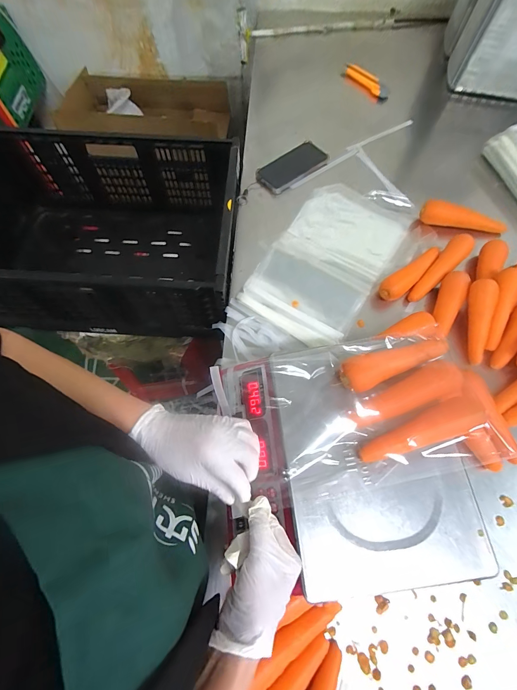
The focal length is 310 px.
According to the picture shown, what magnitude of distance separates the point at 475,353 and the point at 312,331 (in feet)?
0.935

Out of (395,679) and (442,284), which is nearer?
(395,679)

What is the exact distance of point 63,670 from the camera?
0.140 m

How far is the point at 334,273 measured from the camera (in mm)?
600

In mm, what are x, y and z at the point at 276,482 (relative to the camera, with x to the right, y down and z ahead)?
(24, 184, 406)

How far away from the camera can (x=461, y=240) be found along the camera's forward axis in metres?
0.598

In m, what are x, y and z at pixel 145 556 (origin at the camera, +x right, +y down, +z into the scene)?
(-0.077, 0.143, 0.204)

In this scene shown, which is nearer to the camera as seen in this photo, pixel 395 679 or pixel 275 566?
pixel 275 566

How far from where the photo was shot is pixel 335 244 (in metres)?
0.639

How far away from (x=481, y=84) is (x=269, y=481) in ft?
3.599

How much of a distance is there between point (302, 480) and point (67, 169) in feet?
2.982

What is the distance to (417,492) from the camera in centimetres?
36.8

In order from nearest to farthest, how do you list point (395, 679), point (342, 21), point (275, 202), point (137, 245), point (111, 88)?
1. point (395, 679)
2. point (275, 202)
3. point (137, 245)
4. point (342, 21)
5. point (111, 88)

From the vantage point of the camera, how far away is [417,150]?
3.171 ft

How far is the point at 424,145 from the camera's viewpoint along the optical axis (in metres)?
0.944

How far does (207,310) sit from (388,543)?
1.596 ft

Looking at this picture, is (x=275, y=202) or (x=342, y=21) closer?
(x=275, y=202)

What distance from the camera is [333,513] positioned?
36.2cm

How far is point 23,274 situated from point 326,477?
23.97 inches

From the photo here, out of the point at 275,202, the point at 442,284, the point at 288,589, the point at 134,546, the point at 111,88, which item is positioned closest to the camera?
the point at 134,546

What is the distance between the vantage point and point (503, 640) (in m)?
0.403

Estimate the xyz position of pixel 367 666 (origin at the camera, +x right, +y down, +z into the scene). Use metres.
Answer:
(0.138, 0.410, 0.384)

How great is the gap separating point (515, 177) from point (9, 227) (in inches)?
49.44
